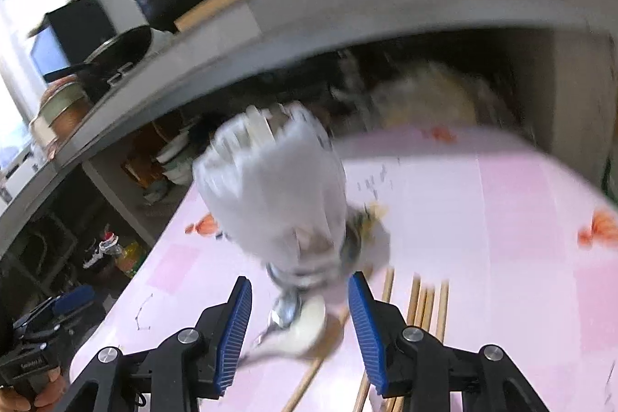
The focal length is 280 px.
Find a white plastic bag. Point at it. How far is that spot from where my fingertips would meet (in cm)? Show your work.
Where the fingertips would meet: at (300, 291), depth ≈ 12.9 cm
White plastic bag: at (272, 185), depth ≈ 20.4 cm
Ahead = object depth - fingertip depth = 20.4 - 12.9 = 7.5 cm
Right of the fingertips ≈ -2.0 cm
Down from the fingertips ≈ -5.7 cm
Distance = √(ahead² + right² + down²) = √(7.5² + (-2.0)² + (-5.7)²) = 9.6 cm
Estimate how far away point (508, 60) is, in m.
0.413
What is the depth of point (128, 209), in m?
1.011
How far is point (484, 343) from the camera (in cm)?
18.2
